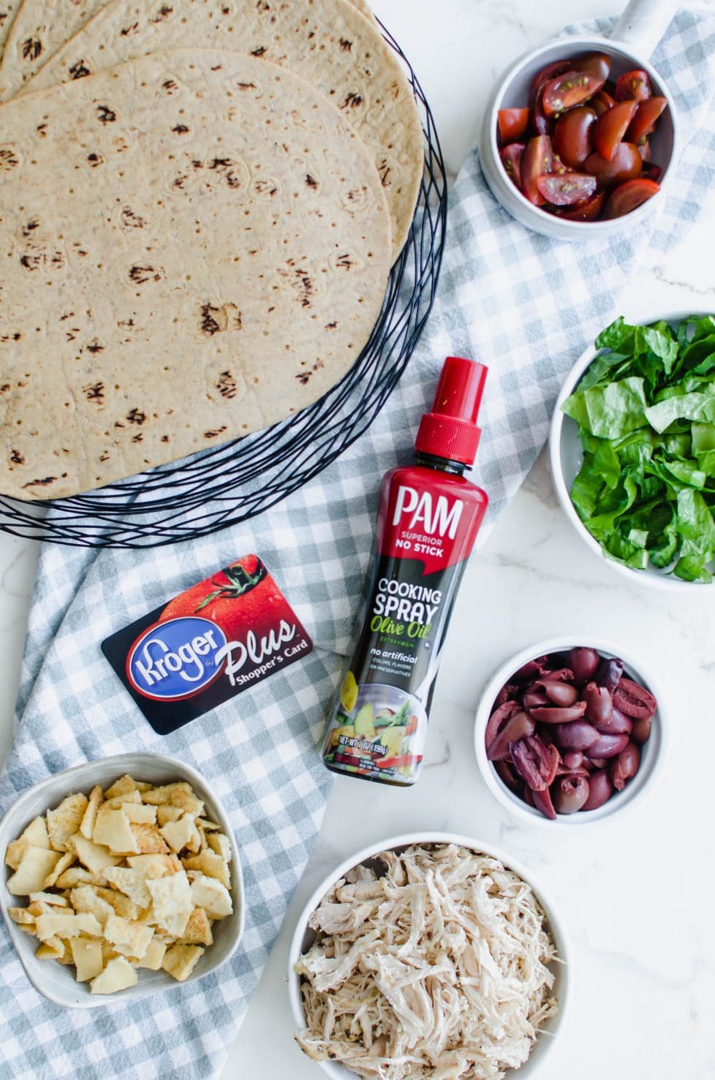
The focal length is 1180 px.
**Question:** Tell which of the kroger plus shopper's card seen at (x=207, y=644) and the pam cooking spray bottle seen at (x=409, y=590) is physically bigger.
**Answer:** pam cooking spray bottle

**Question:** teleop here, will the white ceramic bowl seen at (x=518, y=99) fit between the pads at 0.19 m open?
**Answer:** Yep.

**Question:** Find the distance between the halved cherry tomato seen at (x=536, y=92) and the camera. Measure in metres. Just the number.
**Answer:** 0.524

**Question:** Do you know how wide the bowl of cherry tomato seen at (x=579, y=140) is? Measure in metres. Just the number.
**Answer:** 0.090

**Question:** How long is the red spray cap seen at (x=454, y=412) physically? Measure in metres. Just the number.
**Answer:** 0.044

